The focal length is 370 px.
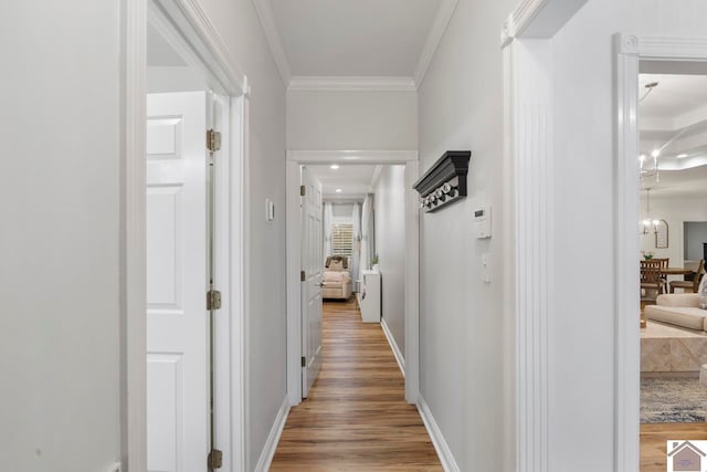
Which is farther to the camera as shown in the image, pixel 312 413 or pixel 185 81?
pixel 312 413

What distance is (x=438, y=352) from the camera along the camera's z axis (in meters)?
2.47

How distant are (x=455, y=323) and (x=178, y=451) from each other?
4.88ft

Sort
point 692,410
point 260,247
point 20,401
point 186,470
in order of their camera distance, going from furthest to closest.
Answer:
point 692,410 > point 260,247 > point 186,470 > point 20,401

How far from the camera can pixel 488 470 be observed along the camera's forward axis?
61.0 inches

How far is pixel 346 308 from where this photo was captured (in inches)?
305

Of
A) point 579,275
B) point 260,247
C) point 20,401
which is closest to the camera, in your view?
point 20,401

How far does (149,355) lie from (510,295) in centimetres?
157

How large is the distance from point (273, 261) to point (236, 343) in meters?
0.92

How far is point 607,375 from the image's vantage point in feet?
4.26

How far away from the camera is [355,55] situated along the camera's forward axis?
9.04 feet

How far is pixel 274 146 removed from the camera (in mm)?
2639

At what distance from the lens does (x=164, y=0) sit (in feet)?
3.38

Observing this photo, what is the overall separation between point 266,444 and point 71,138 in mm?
2140

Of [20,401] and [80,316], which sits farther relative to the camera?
[80,316]

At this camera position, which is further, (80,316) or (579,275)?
(579,275)

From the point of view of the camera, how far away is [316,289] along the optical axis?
377cm

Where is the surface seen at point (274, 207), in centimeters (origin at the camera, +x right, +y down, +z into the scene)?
(-56, -20, 266)

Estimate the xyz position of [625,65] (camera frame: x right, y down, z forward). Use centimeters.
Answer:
(96, -60, 131)

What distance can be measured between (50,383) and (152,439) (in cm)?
135

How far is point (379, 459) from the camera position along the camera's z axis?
7.60 feet

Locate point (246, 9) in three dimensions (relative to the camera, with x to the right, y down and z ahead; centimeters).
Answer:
(-53, -113, 186)

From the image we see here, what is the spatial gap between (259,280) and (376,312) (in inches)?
176
